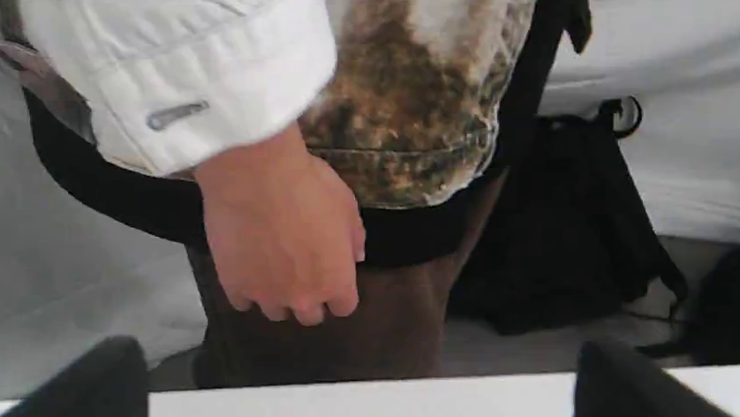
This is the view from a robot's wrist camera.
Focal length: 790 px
**Question:** How far into the scene is the surface at x=306, y=245, counting from the camera in centimeters?
**Answer:** 44.2

**Question:** Of the surface at x=29, y=185 and the surface at x=690, y=334, which sits deeper in the scene?
**Answer:** surface at x=690, y=334

**Question:** What's the difference between how far the surface at x=596, y=157 is and how far the surface at x=254, y=16 is from the camera in centimeters?
**Answer:** 104.1

**Question:** Is the surface at x=720, y=34 nearer to the camera than the surface at x=500, y=334, or the other way round?
**Answer:** surface at x=720, y=34

**Question:** How far apart, point to point, are the surface at x=720, y=34 and the surface at x=690, y=334 in centimeters?
**Answer:** 56.7

